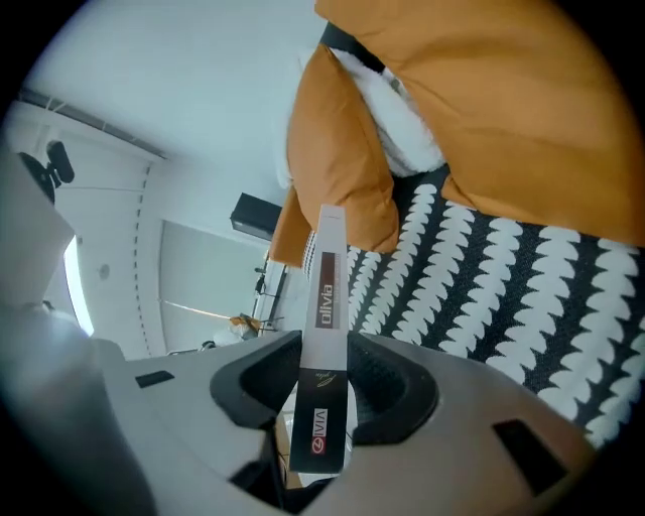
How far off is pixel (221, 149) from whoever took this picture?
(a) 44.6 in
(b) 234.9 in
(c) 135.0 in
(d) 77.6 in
a
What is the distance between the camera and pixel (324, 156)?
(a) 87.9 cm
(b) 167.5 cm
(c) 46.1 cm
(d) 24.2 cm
d
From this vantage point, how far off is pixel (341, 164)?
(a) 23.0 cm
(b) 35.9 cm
a
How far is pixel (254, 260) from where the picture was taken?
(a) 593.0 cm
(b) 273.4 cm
b
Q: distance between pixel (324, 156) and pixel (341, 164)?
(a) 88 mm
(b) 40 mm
b
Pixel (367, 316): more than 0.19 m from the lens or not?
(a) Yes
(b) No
a
